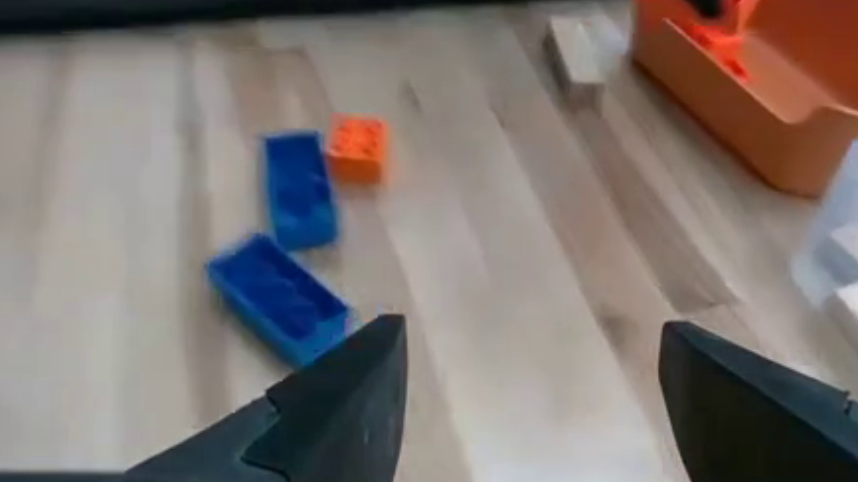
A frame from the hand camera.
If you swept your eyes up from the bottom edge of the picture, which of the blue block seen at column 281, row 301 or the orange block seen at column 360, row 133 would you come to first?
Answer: The blue block
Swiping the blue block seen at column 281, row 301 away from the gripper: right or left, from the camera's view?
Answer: Left
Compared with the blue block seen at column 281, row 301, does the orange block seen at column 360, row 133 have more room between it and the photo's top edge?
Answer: No
